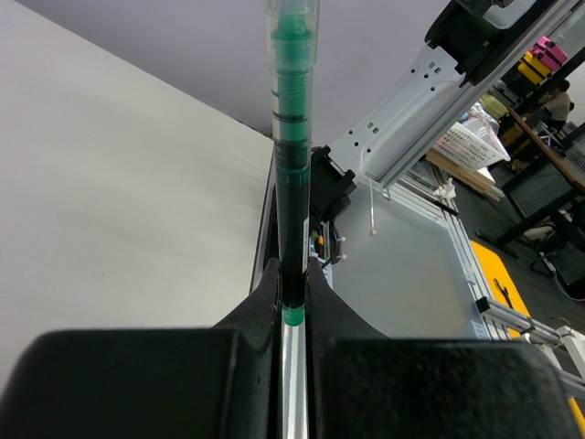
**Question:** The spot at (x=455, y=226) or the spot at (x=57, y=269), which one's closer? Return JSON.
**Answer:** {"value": "spot at (x=57, y=269)"}

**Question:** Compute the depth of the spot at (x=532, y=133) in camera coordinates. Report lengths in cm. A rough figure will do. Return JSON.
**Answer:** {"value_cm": 319}

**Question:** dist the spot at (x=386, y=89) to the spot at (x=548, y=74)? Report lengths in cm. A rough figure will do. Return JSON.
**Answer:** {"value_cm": 494}

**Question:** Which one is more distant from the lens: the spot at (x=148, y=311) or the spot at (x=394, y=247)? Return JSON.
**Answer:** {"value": "spot at (x=394, y=247)"}

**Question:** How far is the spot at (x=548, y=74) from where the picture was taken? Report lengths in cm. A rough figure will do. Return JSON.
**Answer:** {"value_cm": 440}

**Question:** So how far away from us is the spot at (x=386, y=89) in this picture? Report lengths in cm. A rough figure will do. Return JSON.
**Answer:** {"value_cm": 73}

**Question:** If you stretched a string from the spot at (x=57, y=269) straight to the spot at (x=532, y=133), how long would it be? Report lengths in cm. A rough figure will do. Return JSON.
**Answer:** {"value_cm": 378}

